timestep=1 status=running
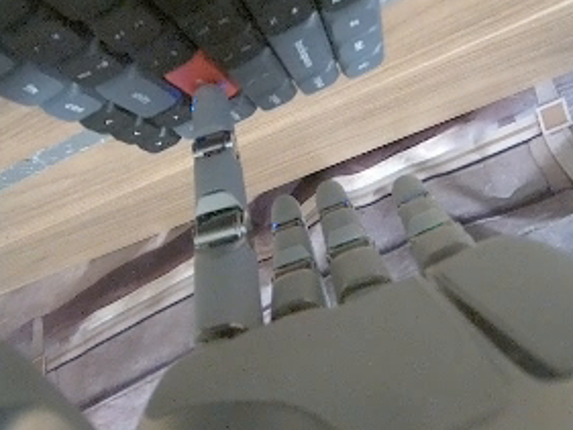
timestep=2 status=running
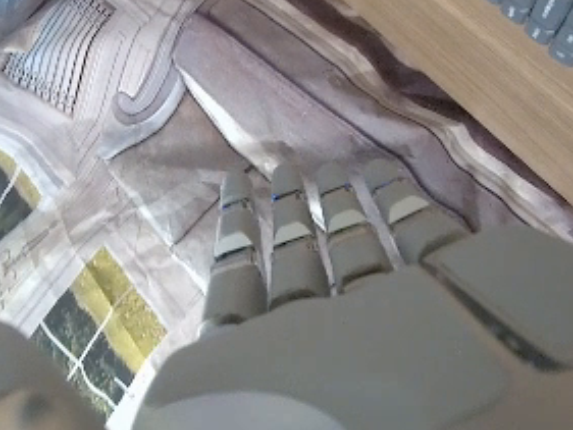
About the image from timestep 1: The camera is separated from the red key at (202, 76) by 15.3 cm.
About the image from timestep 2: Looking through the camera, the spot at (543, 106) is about 39.4 cm away.
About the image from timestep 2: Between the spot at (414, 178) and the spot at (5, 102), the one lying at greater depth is the spot at (5, 102).
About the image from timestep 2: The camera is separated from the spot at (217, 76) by 60.9 cm.
